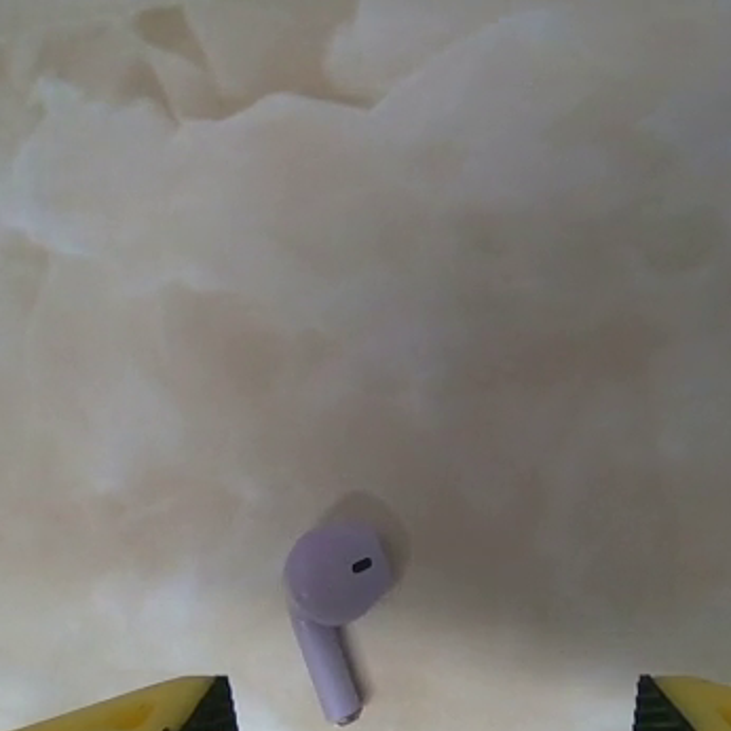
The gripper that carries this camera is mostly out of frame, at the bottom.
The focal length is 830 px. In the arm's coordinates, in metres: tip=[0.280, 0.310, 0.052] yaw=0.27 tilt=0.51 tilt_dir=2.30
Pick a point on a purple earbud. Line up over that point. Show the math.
Purple earbud: at (330, 603)
Spot straight below the gripper: (496, 624)
Error right in the picture ≈ -0.027 m
Error up in the picture ≈ 0.002 m
Picture right, in the arm's axes = (cos(yaw), sin(yaw)) = (cos(0.27), sin(0.27)) = (0.964, 0.267)
Picture up, in the arm's axes = (-sin(yaw), cos(yaw)) = (-0.267, 0.964)
Move = error right × picture right + error up × picture up = -0.027 × (0.964, 0.267) + 0.002 × (-0.267, 0.964) = (-0.027, -0.005) m
Target = tip + move = (0.280, 0.310) + (-0.027, -0.005) = (0.253, 0.305) m
Distance to move = √((-0.027)² + (-0.005)²) = 0.027 m
Lined up to begin with (within 0.02 m)? 0.027 ≥ 0.02, so no
